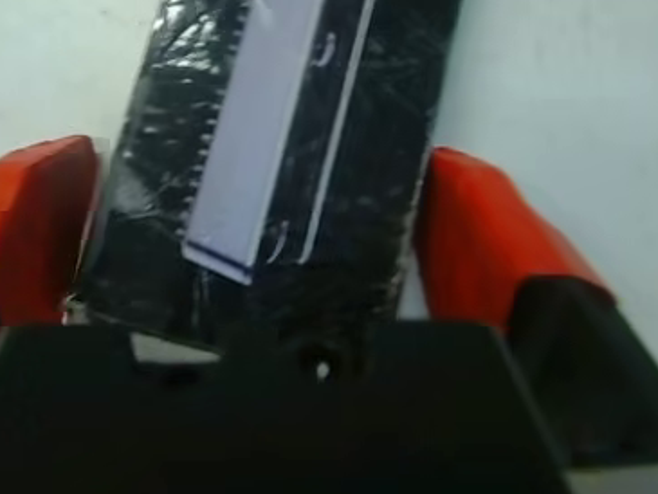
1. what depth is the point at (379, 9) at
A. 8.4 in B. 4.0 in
B
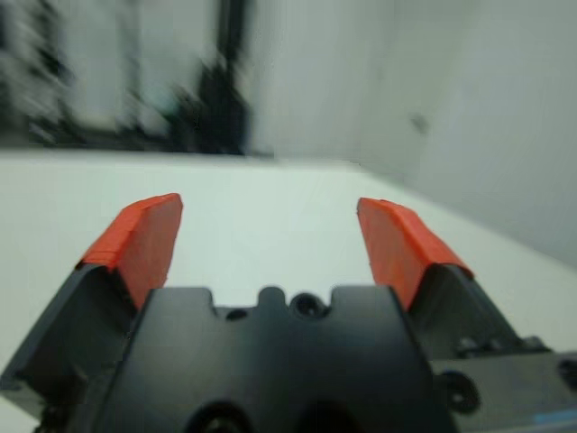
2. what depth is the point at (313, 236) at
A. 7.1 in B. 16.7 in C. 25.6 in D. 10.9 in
B
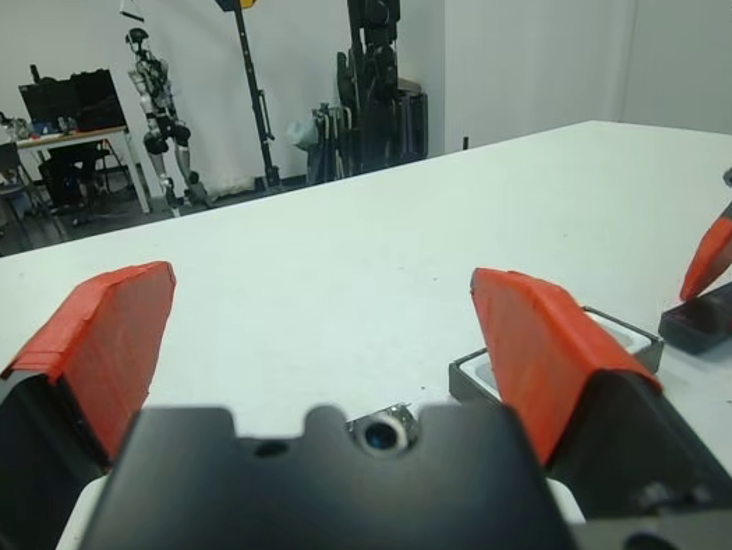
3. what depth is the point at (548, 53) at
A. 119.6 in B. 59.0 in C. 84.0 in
C
